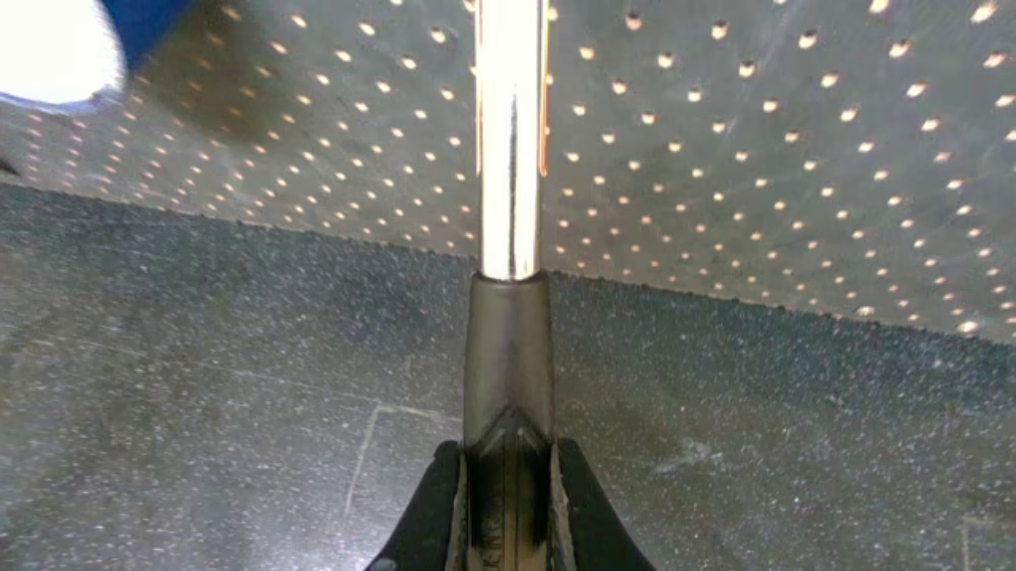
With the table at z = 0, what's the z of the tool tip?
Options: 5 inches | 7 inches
7 inches

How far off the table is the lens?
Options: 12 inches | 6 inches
12 inches

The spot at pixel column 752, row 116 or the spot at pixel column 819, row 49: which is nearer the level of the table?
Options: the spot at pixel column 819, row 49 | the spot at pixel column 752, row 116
the spot at pixel column 752, row 116

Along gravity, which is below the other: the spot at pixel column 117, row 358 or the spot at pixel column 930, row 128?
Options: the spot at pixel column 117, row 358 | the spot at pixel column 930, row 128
the spot at pixel column 117, row 358

